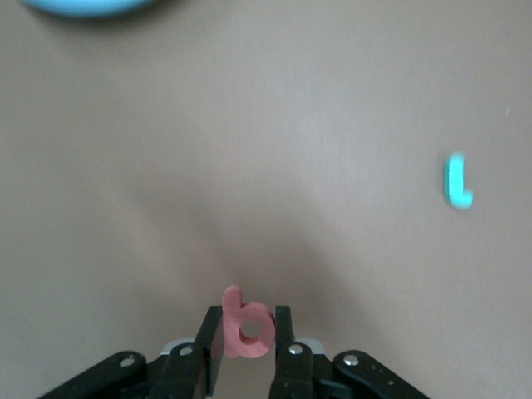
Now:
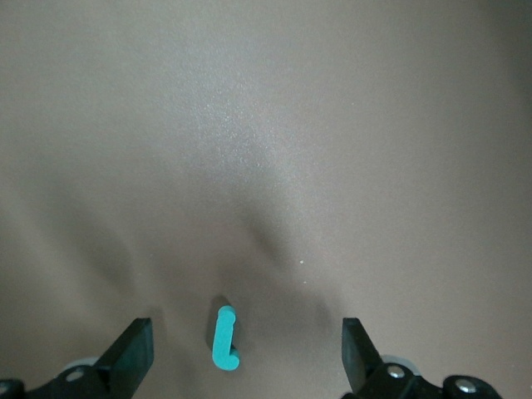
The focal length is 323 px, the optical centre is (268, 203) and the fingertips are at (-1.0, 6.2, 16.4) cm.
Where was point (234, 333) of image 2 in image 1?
[464, 175]
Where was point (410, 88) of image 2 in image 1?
out of view
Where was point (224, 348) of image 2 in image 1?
[459, 187]
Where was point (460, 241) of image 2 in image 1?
out of view
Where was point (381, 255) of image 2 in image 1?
out of view
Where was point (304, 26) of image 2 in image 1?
out of view
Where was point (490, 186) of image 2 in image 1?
out of view
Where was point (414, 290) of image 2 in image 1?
out of view
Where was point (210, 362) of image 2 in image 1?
[445, 205]
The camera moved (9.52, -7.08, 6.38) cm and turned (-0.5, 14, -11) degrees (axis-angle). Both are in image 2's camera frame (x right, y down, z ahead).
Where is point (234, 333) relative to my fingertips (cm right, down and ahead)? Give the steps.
Match in image 1: (464, 175)
Lens distortion: small
Corrected for the turn = (464, 175) rotated by (0.5, -14, 11) degrees = (370, 202)
Disparity in x = 370 − 234 = 136 px
Pixels from centre = 370 − 268 = 102 px
Depth = (focal length × move right − pixels from centre × move ahead) / disparity = (323 × 9.52 − 102 × 6.38) / 136 = (3074.96 − 650.76) / 136 = 2424.2 / 136 = 17.8 cm
Right of the camera = (x − centre x) × depth / focal length = (234 − 268) × 17.8 / 323 = -1.9 cm
Down from the camera = (y − centre y) × depth / focal length = (333 − 203) × 17.8 / 323 = 7.2 cm
From the fingertips = (right, down, depth) − fingertips = (-1.9, 7.2, 17.8) − (-1.0, 6.2, 16.4) = (-0.9, 1.0, 1.4) cm
Between the fingers? maybe
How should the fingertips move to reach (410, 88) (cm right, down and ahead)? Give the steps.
Match in image 1: out of view, so can't triangulate
Depth by eye ≈ 18.5 cm
Right of the camera = (x − centre x) × depth / focal length = (410 − 268) × 18.5 / 323 = 8.1 cm
Down from the camera = (y − centre y) × depth / focal length = (88 − 203) × 18.5 / 323 = -6.6 cm
From the fingertips = (right, down, depth) − fingertips = (8.1, -6.6, 18.5) − (-1.0, 6.2, 16.4) = (9.1, -12.8, 2.1) cm
Between the fingers? no
